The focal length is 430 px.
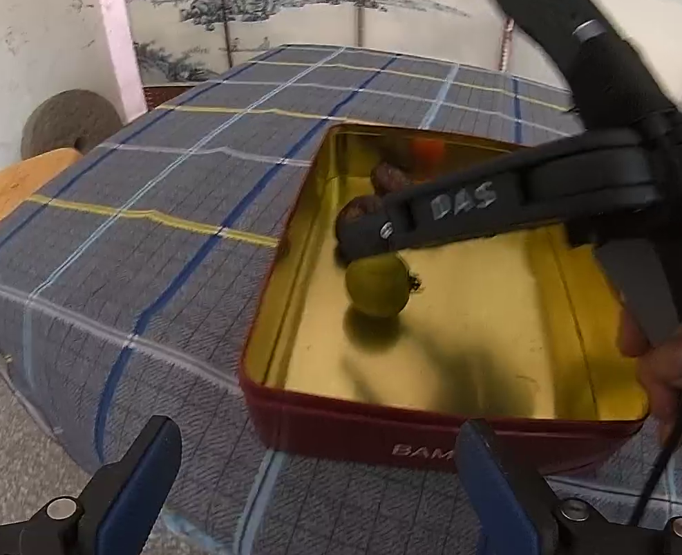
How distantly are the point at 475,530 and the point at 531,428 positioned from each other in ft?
0.180

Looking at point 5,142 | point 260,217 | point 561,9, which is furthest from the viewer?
point 5,142

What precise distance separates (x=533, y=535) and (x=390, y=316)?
17.3 centimetres

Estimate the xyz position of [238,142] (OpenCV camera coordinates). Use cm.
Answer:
(-10.2, -13.7, 40.7)

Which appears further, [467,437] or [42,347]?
[42,347]

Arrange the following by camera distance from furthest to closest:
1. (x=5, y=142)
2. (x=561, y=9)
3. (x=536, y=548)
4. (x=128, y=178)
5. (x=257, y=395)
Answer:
(x=5, y=142)
(x=128, y=178)
(x=257, y=395)
(x=561, y=9)
(x=536, y=548)

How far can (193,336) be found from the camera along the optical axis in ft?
0.739

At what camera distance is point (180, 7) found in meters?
1.282

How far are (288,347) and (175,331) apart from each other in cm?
6.7

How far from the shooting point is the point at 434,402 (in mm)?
201

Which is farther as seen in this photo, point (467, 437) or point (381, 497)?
point (381, 497)

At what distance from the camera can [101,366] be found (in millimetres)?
212

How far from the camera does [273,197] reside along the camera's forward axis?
1.084 ft

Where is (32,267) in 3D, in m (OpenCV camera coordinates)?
(-0.244, -0.012, 0.273)

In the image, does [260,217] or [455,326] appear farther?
[260,217]

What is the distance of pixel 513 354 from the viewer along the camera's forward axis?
0.222 meters

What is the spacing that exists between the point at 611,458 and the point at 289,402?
16.7cm

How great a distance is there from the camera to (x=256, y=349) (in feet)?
0.581

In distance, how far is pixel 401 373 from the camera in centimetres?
21.3

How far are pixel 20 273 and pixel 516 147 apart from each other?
1.328 ft

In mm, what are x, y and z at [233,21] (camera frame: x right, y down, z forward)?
(-362, -915, 1277)

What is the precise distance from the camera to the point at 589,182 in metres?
0.090

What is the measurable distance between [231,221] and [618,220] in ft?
0.867
